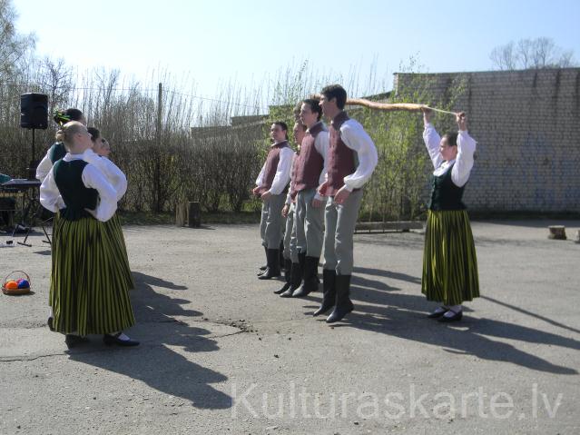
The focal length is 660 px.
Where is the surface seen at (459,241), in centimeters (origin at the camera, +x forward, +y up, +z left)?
(626, -22, -160)

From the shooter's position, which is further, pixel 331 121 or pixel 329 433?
pixel 331 121

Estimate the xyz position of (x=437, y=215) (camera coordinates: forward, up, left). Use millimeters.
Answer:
(6379, 17, -1416)

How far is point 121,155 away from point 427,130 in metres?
11.0

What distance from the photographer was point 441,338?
18.7ft

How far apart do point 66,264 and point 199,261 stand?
15.8 ft

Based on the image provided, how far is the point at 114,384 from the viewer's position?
439 centimetres

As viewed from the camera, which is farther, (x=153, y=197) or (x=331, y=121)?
(x=153, y=197)

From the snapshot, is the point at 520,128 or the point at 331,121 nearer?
the point at 331,121

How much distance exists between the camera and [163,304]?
22.6 ft

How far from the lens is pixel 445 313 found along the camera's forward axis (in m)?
6.36

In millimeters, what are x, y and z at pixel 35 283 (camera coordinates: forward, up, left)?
(7859, -786, 3015)

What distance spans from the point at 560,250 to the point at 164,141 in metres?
9.77

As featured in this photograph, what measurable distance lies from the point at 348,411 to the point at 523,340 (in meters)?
2.40

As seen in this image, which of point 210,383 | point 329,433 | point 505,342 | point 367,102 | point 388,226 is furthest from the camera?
point 388,226

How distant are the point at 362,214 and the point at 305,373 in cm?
1198

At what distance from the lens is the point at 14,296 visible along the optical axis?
712 cm

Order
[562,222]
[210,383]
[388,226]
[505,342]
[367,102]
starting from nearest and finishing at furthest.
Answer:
[210,383], [505,342], [367,102], [388,226], [562,222]

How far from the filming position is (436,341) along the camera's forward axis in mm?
5598

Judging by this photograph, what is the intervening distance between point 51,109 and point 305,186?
11.3 metres

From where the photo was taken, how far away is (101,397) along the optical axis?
415 cm

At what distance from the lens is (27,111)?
503 inches

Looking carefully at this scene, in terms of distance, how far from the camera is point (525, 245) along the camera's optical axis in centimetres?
1279
